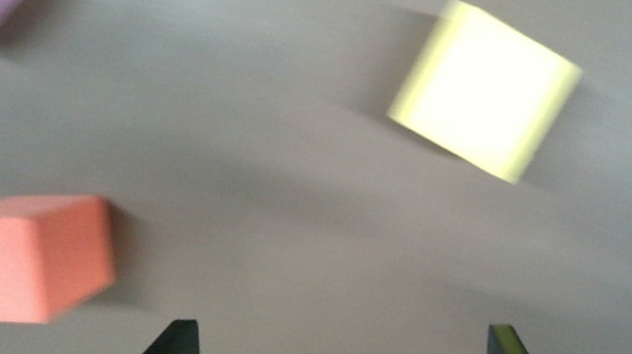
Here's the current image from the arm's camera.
Scanning this image right to left, as in Arabic, would you reach the pink block @ [39, 248] after or before the centre? Answer: After.
Sorting detections by x ascending, would the pink block @ [39, 248] come before or after an object sitting exactly at the image centre? Answer: Before.
